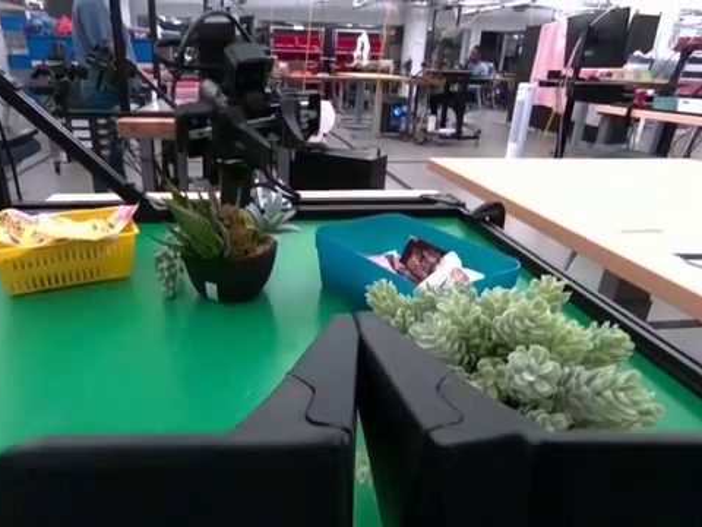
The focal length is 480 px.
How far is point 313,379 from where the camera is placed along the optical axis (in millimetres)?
73

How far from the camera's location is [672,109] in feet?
12.013

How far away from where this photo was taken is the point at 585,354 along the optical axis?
224mm

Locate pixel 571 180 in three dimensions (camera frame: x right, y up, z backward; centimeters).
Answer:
(47.5, 18.0, -108.6)

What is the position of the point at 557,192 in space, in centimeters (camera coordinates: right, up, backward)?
(40.4, 14.0, -98.1)

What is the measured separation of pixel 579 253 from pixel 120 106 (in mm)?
1869

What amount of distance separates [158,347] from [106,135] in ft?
5.587

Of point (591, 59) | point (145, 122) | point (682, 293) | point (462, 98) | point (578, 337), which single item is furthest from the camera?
point (462, 98)

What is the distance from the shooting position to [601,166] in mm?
1249

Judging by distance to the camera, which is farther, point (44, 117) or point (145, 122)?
point (145, 122)

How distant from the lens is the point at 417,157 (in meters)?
4.281

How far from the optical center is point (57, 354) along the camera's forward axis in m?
0.376

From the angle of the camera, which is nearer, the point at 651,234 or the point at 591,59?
the point at 651,234

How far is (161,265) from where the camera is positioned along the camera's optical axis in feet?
1.613

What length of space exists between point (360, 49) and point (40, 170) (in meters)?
3.000

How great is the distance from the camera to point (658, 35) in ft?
14.253

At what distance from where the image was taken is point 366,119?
192.54 inches

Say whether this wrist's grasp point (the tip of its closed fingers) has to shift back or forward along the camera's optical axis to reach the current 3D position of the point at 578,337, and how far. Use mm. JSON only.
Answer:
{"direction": "forward", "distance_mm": 102}

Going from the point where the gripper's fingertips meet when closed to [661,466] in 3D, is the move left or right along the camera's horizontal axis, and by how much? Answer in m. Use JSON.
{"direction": "right", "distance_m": 0.023}

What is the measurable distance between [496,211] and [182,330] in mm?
582

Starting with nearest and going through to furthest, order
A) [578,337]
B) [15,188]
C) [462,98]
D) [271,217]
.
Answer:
[578,337], [271,217], [15,188], [462,98]

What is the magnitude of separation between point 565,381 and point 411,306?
0.250 feet

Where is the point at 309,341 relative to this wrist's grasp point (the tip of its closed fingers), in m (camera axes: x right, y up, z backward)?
(-0.037, -0.051, -0.313)

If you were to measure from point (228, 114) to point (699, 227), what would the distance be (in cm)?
75.1

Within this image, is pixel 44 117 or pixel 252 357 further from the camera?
pixel 44 117

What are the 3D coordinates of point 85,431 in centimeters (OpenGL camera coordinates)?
(-17.9, -11.3, -30.3)

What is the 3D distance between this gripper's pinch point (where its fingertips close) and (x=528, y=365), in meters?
0.114
